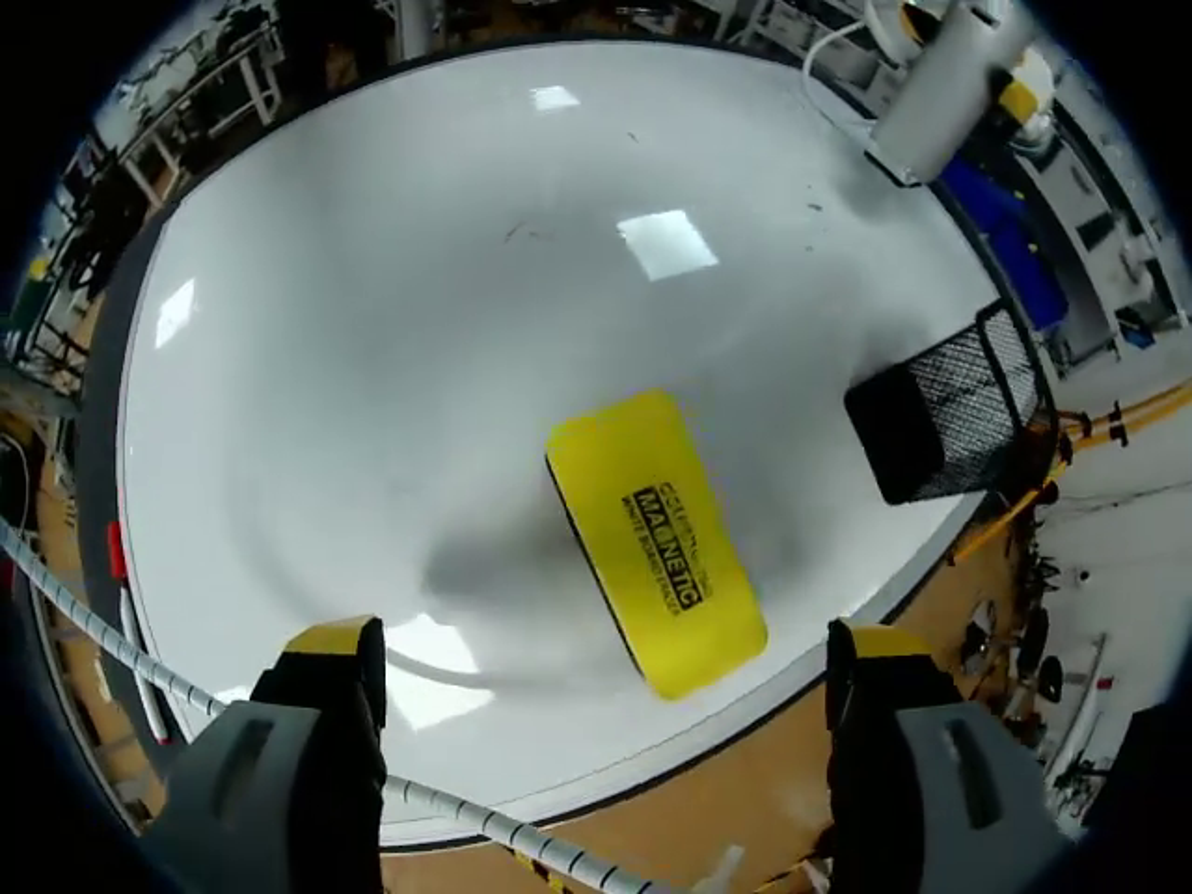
Q1. Before the grasp: does the yellow rectangular eraser located at (626, 470) fit within a 0.07 meters grip aperture?
A1. yes

Q2. Give me the range from the camera to the yellow rectangular eraser located at (626, 470). Use metres.
A2. I'd estimate 0.138 meters.

